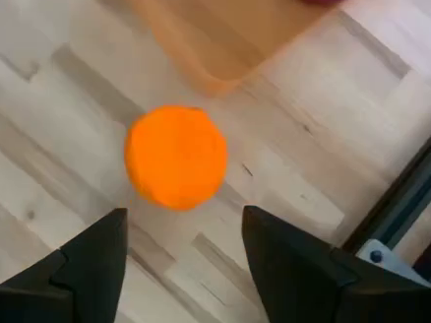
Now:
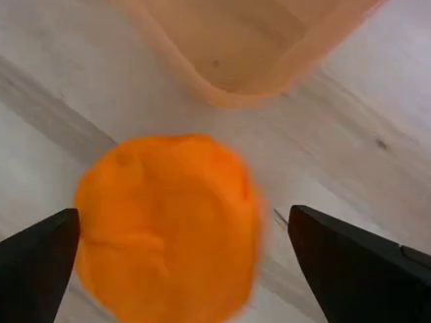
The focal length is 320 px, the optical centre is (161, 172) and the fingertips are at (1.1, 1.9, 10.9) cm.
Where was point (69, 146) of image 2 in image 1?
[117, 114]
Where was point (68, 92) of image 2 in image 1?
[118, 81]
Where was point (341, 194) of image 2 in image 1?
[282, 157]
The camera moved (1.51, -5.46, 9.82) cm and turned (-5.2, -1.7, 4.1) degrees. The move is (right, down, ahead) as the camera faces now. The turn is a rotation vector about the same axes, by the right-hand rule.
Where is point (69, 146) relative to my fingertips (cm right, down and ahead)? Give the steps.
Same point in image 1: (117, 114)
Lens distortion: small
Without the rotation = (117, 114) rotated by (5.2, 1.7, -4.1) degrees = (121, 87)
Shift in y = 87 - 146 = -59 px
Pixels from centre = 87 - 172 = -85 px
Depth = (focal length * move down - pixels from centre * move ahead) / shift = (320 * (-5.46) - (-85) * 9.82) / (-59) = (-1747.2 - (-834.7)) / (-59) = -912.5 / (-59) = 15.5 cm
Right of the camera = (x - centre x) * depth / focal length = (69 - 161) * 15.5 / 320 = -4.5 cm
Down from the camera = (y - centre y) * depth / focal length = (146 - 172) * 15.5 / 320 = -1.3 cm
From the fingertips = (right, down, depth) - fingertips = (-4.5, -1.3, 15.5) - (1.1, 1.9, 10.9) = (-5.6, -3.2, 4.6) cm
Between the fingers? no
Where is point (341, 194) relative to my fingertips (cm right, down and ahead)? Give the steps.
Same point in image 1: (282, 157)
Lens distortion: small
Without the rotation = (282, 157) rotated by (5.2, 1.7, -4.1) degrees = (292, 118)
Shift in y = 118 - 194 = -76 px
Pixels from centre = 118 - 172 = -54 px
Depth = (focal length * move down - pixels from centre * move ahead) / shift = (320 * (-5.46) - (-54) * 9.82) / (-76) = (-1747.2 - (-530.28)) / (-76) = -1216.92 / (-76) = 16.0 cm
Right of the camera = (x - centre x) * depth / focal length = (341 - 161) * 16.0 / 320 = 9.0 cm
Down from the camera = (y - centre y) * depth / focal length = (194 - 172) * 16.0 / 320 = 1.1 cm
From the fingertips = (right, down, depth) - fingertips = (9.0, 1.1, 16.0) - (1.1, 1.9, 10.9) = (7.9, -0.8, 5.1) cm
Between the fingers? no
